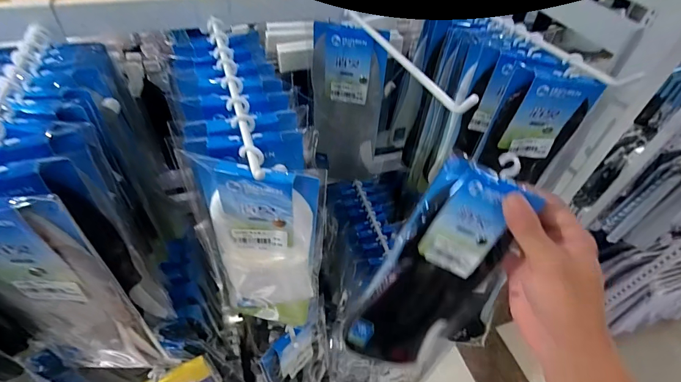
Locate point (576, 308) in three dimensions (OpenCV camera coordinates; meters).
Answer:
(0.169, 0.084, 0.263)

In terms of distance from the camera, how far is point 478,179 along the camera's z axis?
294 millimetres

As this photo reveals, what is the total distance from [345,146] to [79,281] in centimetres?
35.2

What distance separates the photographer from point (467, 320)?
65.6cm

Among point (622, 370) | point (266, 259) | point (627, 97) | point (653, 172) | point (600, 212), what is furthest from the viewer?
point (600, 212)

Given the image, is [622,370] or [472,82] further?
[472,82]

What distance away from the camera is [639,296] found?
1343 millimetres

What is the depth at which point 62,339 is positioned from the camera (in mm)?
361

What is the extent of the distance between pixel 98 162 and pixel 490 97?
384 mm

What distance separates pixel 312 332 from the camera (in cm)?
51.2

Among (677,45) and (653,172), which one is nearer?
(677,45)

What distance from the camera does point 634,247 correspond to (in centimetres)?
131.7

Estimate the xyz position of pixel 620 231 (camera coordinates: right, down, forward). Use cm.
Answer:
(98.7, 14.3, 129.3)

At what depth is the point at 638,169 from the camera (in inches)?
47.20

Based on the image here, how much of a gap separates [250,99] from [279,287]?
0.186 meters

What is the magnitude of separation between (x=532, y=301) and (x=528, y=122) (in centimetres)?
18.7

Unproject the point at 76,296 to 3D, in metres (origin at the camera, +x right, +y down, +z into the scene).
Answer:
(-0.192, 0.077, 0.267)

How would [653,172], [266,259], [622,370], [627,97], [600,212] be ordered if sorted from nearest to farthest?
[622,370] → [266,259] → [627,97] → [653,172] → [600,212]

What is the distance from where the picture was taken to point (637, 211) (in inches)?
48.49

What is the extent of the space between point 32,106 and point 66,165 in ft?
0.243

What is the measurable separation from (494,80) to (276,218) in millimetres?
278

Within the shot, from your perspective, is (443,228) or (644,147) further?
(644,147)

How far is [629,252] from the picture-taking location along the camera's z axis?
137.1 centimetres
